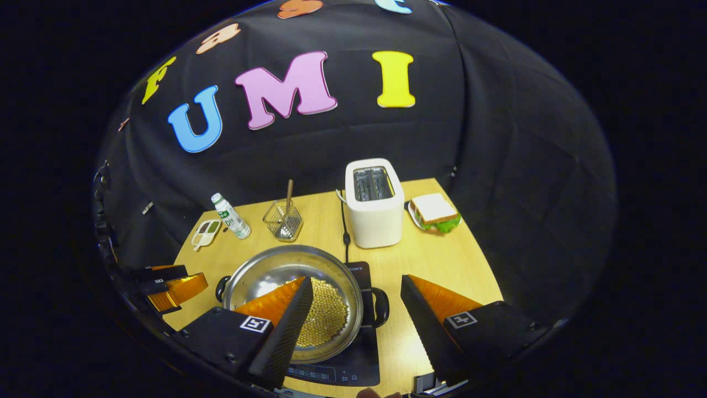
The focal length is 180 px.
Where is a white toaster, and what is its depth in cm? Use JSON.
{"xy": [374, 188], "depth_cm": 38.9}
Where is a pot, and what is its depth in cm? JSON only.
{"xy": [290, 261], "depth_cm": 33.4}
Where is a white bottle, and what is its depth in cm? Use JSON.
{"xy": [229, 216], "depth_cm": 48.0}
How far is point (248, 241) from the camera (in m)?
0.536
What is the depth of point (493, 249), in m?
0.668
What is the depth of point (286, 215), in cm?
48.1
